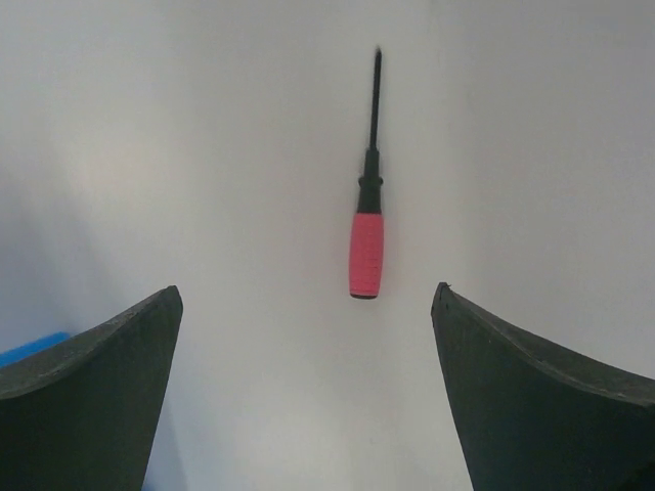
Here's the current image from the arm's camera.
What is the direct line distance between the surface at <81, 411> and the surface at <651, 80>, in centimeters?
About 33.0 centimeters
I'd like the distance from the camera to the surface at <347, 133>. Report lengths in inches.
About 11.5 inches
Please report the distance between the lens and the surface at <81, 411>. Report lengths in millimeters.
About 82 millimeters
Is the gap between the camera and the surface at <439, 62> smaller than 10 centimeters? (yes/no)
No
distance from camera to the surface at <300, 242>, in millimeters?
About 306 millimeters
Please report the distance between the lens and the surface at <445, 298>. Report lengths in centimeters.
About 13.8 centimeters
